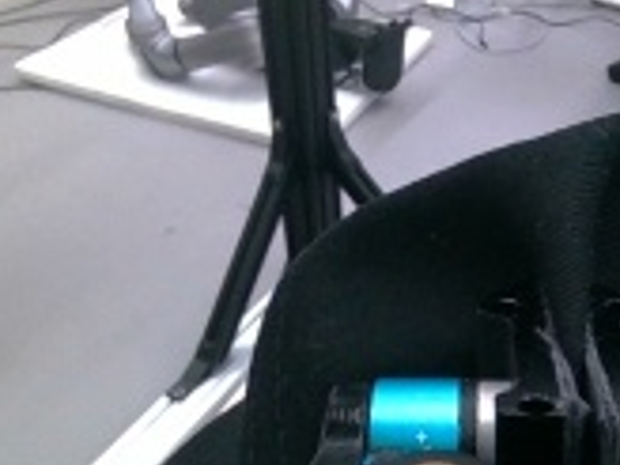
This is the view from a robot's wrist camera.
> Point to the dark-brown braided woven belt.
not in this picture
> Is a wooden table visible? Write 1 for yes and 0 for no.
0
